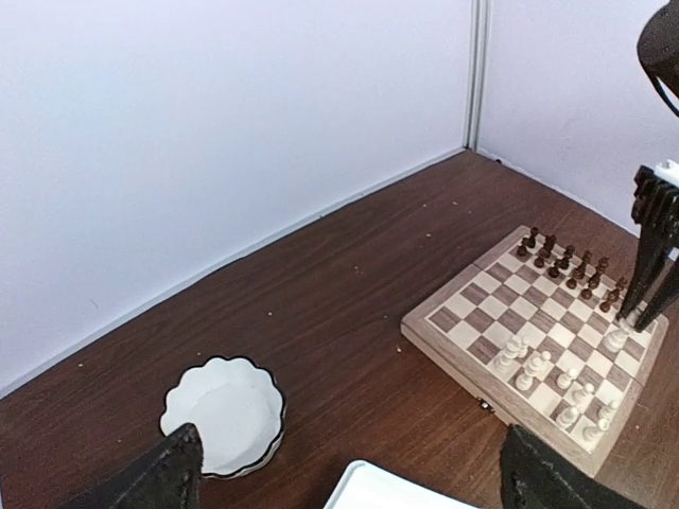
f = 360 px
1. How far from the camera would you say pixel (244, 434) is?
343 millimeters.
2. What's the depth of pixel (209, 191) in this frame?
507 millimeters.
3. How far is pixel (390, 458) from me, looking through this camera?
323 millimeters.
4. Tell me the distance from the viewpoint to pixel (181, 204).
488 millimeters.
